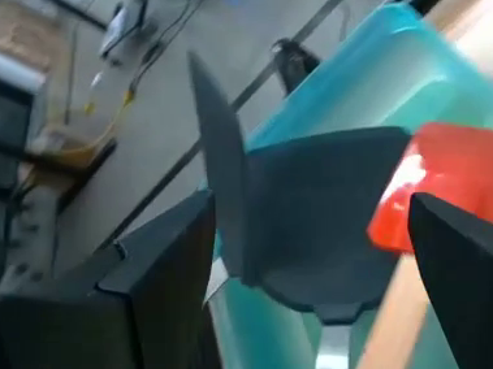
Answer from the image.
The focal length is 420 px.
Input: To drag the black spatula seen at (x=295, y=212) away from the red-headed spatula seen at (x=450, y=185), should I pull it rightward in the picture?
Output: no
Input: If a robot used the red-headed spatula seen at (x=450, y=185)'s position as its estimate of where the black spatula seen at (x=295, y=212) is, which way would that estimate be off in the image, left or right?
Output: right
